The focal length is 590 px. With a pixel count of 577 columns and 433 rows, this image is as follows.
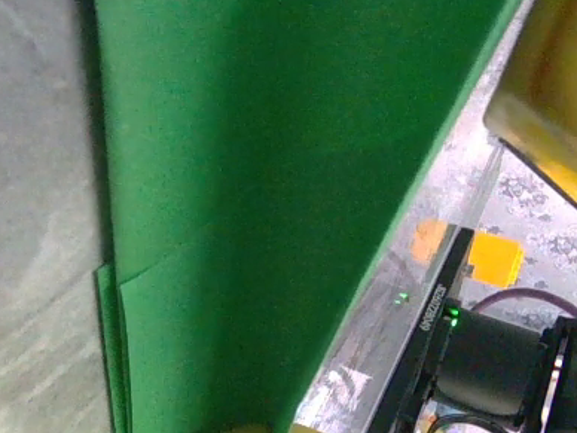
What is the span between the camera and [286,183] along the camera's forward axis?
0.202 ft

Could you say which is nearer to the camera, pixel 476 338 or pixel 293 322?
pixel 293 322

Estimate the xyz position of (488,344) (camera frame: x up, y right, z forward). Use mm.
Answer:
(-76, 118, 348)

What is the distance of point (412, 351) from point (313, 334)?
0.927 ft

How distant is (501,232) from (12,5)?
67.9 cm

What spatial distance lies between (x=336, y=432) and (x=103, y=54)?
0.187 metres

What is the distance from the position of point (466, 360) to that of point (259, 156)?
1.046ft

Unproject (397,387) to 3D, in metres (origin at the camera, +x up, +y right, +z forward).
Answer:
(-0.093, 0.059, 0.317)

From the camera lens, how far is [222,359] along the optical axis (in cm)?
7.5

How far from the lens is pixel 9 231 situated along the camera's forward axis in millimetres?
46

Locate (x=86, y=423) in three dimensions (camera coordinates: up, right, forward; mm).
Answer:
(-23, -23, 63)

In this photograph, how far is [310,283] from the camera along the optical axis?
0.066 m

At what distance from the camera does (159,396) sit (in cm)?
7.0

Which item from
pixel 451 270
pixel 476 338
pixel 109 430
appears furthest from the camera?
pixel 451 270

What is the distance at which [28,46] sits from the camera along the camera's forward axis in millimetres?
44

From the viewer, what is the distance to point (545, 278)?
673 millimetres

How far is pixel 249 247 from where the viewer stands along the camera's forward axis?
0.220 feet

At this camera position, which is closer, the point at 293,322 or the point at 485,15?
the point at 485,15

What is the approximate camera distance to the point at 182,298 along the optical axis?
0.066 meters

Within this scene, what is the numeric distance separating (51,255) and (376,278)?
0.150 meters

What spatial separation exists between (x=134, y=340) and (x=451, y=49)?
43 millimetres

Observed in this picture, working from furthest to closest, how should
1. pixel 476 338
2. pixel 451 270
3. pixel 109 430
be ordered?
pixel 451 270 > pixel 476 338 > pixel 109 430

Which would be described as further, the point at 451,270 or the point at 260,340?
the point at 451,270
